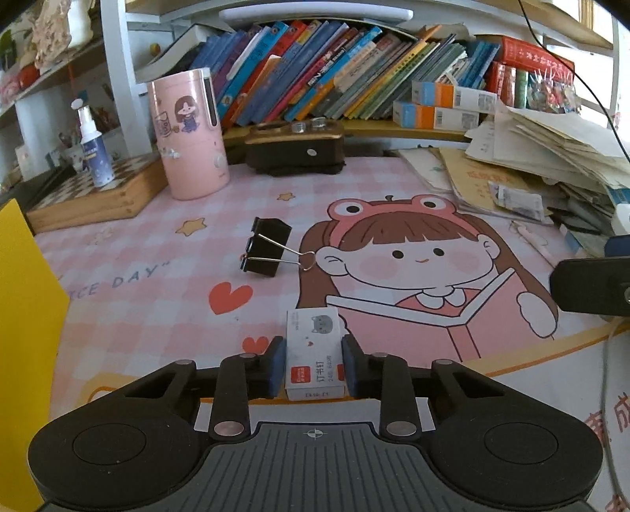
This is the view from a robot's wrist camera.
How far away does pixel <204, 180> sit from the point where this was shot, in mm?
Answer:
Around 329 mm.
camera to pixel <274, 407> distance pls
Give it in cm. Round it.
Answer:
Around 14 cm.
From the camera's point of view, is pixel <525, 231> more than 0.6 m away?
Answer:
No.
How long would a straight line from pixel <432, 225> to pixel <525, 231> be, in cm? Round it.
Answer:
Around 11 cm.
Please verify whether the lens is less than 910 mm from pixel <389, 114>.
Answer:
Yes.
